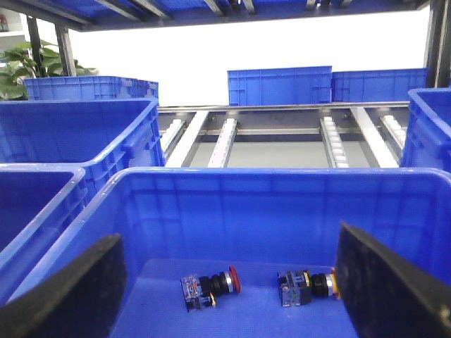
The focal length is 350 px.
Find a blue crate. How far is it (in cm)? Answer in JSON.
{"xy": [284, 86], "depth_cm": 146.4}
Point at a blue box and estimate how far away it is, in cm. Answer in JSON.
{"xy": [367, 86], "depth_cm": 173.6}
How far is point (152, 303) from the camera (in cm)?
47.8
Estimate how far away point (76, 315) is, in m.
0.084
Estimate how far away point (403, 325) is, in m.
0.077
